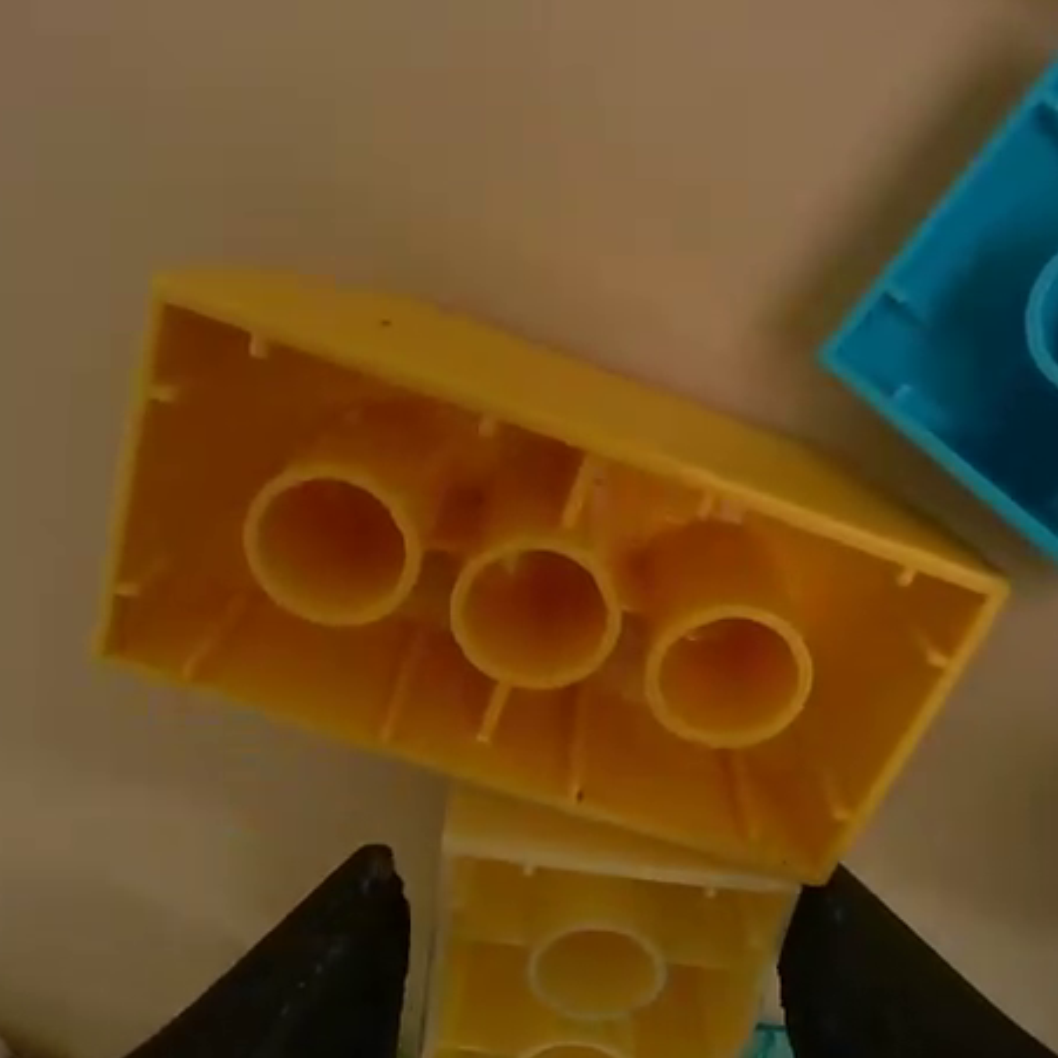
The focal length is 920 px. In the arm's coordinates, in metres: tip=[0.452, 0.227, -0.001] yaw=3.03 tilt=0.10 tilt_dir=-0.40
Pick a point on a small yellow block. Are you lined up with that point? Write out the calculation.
Small yellow block: at (484, 1026)
Spot straight below the gripper: (585, 897)
Offset right in the picture: about -0.009 m
Offset up in the picture: about -0.008 m
Picture right, in the arm's axes = (cos(yaw), sin(yaw)) = (cos(3.03), sin(3.03)) = (-0.994, 0.111)
Picture up, in the arm's axes = (-sin(yaw), cos(yaw)) = (-0.111, -0.994)
Move = offset right * picture right + offset up * picture up = -0.009 * (-0.994, 0.111) + (-0.008) * (-0.111, -0.994) = (0.010, 0.007) m
New position = tip + move = (0.452, 0.227) + (0.010, 0.007) = (0.462, 0.234) m
Distance to move = sqrt(0.010^2 + 0.007^2) = 0.012 m
Lined up (within 0.02 m)? 0.012 < 0.02, so yes
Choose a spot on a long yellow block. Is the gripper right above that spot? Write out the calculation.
Long yellow block: at (517, 388)
Spot straight below the gripper: (585, 897)
Offset right in the picture: about -0.004 m
Offset up in the picture: about 0.055 m
Picture right, in the arm's axes = (cos(yaw), sin(yaw)) = (cos(3.03), sin(3.03)) = (-0.994, 0.111)
Picture up, in the arm's axes = (-sin(yaw), cos(yaw)) = (-0.111, -0.994)
Move = offset right * picture right + offset up * picture up = -0.004 * (-0.994, 0.111) + 0.055 * (-0.111, -0.994) = (-0.002, -0.055) m
New position = tip + move = (0.452, 0.227) + (-0.002, -0.055) = (0.450, 0.172) m
Distance to move = sqrt((-0.002)^2 + (-0.055)^2) = 0.055 m
Lined up (within 0.02 m)? 0.055 >= 0.02, so no
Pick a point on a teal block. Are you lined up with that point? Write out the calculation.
Teal block: at (984, 275)
Spot straight below the gripper: (585, 897)
Offset right in the picture: about 0.031 m
Offset up in the picture: about 0.061 m
Picture right, in the arm's axes = (cos(yaw), sin(yaw)) = (cos(3.03), sin(3.03)) = (-0.994, 0.111)
Picture up, in the arm's axes = (-sin(yaw), cos(yaw)) = (-0.111, -0.994)
Move = offset right * picture right + offset up * picture up = 0.031 * (-0.994, 0.111) + 0.061 * (-0.111, -0.994) = (-0.038, -0.057) m
New position = tip + move = (0.452, 0.227) + (-0.038, -0.057) = (0.414, 0.170) m
Distance to move = sqrt((-0.038)^2 + (-0.057)^2) = 0.069 m
Lined up (within 0.02 m)? 0.069 >= 0.02, so no
